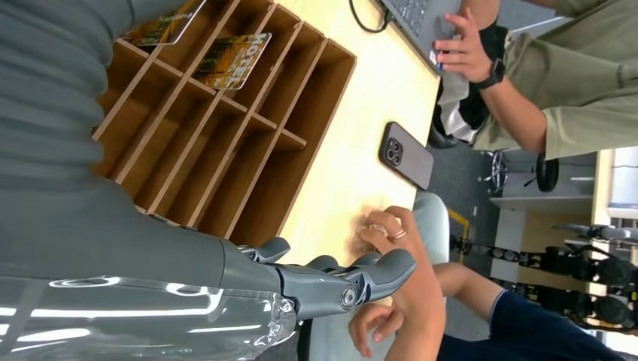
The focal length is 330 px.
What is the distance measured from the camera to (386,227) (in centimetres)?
44.7

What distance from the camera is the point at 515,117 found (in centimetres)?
75.5

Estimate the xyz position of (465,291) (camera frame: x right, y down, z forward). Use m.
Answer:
(0.381, 0.277, 0.835)

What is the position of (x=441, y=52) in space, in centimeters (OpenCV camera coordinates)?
(22.2, -23.9, 58.2)

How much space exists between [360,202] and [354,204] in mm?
13

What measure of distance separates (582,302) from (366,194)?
2049 millimetres

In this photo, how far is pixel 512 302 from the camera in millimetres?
759

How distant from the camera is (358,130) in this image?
1.509ft

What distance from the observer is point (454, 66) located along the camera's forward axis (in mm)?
600

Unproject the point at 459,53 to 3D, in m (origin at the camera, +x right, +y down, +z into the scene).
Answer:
(0.259, -0.240, 0.590)

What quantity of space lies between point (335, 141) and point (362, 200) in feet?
0.328

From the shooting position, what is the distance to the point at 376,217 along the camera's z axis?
452 mm

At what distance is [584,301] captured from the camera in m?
1.807

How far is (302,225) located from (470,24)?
472mm

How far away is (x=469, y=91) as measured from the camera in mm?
901

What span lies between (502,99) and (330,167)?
52.0cm

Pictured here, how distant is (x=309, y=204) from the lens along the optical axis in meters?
0.409
